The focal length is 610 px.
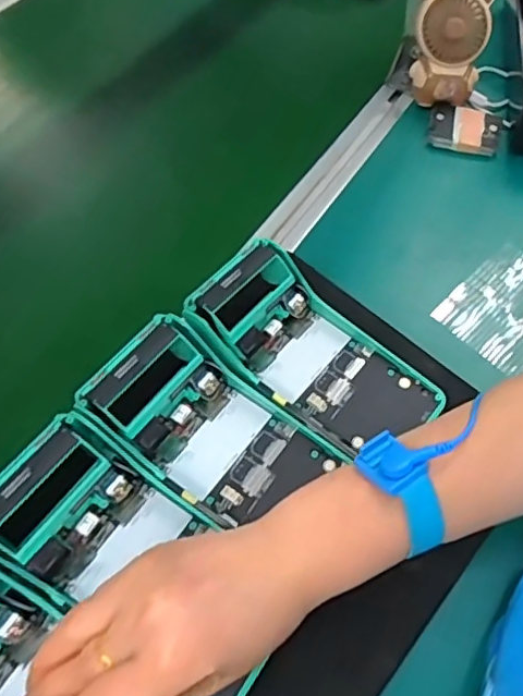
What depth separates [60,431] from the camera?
37.2cm

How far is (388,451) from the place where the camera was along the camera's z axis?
33.2 centimetres

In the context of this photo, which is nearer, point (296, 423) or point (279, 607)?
point (279, 607)

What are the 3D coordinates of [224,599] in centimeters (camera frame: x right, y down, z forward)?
(-1.2, 11.5, 30.7)

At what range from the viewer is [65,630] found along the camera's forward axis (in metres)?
0.339

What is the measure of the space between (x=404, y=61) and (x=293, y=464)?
16.74 inches

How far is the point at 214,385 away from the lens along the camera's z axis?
0.411 m

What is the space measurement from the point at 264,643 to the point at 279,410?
142mm

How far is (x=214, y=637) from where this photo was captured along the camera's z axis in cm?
29.7

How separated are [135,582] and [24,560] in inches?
2.85

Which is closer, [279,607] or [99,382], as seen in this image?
[279,607]

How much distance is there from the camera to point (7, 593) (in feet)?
1.186

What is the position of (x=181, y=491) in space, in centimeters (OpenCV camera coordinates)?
(-4.2, 8.3, 39.6)

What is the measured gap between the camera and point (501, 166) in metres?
0.527

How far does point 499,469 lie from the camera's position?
32.0 centimetres

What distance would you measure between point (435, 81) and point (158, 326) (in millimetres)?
346

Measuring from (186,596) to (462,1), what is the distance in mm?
508

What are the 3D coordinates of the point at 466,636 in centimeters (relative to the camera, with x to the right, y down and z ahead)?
(13.5, 18.3, 39.4)

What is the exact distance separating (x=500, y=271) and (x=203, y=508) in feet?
0.943

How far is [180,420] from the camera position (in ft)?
1.330
